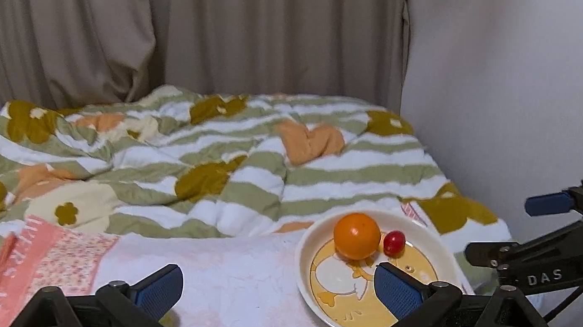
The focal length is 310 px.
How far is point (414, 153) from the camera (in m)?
0.920
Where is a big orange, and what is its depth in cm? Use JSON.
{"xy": [356, 232], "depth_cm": 36.3}
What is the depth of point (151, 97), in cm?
121.2
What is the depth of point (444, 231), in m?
0.565
